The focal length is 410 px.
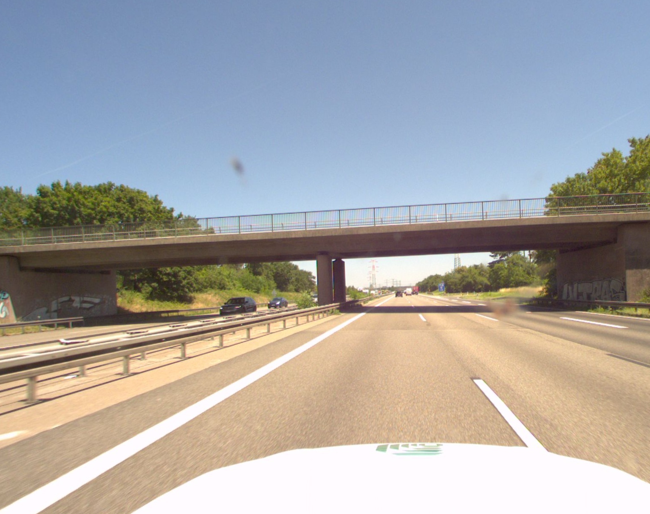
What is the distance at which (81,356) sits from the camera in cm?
732

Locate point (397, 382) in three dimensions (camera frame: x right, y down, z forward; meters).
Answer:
(1.24, 2.06, 6.62)

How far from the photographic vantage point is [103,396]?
22.5 ft

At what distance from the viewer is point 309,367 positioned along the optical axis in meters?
8.52

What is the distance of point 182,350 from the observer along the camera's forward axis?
40.5ft

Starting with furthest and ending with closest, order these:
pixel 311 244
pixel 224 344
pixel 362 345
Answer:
1. pixel 311 244
2. pixel 224 344
3. pixel 362 345

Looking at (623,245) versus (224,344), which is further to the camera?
(623,245)

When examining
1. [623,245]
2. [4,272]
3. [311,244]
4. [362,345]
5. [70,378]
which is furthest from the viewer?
[4,272]

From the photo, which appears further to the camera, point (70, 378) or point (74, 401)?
point (70, 378)

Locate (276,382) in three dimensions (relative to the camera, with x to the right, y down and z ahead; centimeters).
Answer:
(-75, 212, 719)

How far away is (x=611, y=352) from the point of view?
874 cm

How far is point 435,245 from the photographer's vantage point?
2937 centimetres

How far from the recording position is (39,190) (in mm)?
53202

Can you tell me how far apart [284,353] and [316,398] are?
497 cm

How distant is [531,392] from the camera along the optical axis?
5.51 metres

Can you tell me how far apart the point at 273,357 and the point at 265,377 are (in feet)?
7.60

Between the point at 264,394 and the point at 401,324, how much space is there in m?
13.6

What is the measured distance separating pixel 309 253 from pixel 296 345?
68.3ft

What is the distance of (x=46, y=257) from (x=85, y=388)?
35.6 metres

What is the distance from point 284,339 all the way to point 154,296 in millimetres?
49506

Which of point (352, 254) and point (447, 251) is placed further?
point (352, 254)

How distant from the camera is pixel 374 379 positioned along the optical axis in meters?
7.03

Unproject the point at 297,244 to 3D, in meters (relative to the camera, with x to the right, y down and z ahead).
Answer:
(-1.74, -0.93, 32.38)
